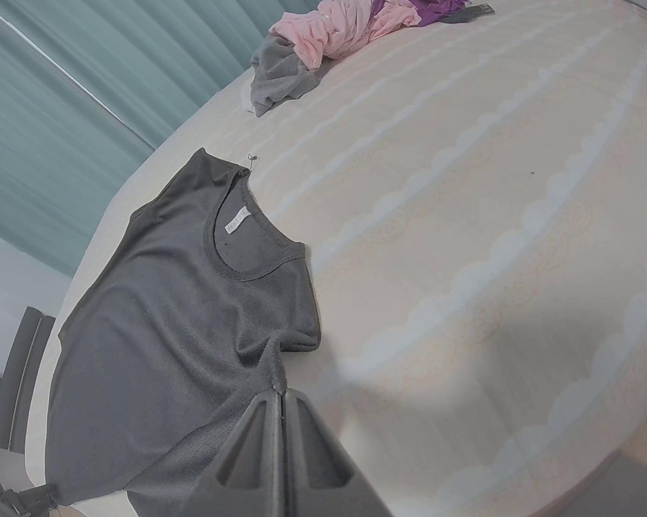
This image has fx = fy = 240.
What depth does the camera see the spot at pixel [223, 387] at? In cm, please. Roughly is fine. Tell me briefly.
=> Estimated at 13 cm.
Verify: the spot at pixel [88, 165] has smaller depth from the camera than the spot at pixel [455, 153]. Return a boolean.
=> false
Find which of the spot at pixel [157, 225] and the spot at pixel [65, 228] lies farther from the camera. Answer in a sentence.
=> I think the spot at pixel [65, 228].
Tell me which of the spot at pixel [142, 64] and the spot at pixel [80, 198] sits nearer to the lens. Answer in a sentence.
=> That would be the spot at pixel [142, 64].
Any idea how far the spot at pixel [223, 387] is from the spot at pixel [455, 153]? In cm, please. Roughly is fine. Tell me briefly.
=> Roughly 23 cm in a straight line.
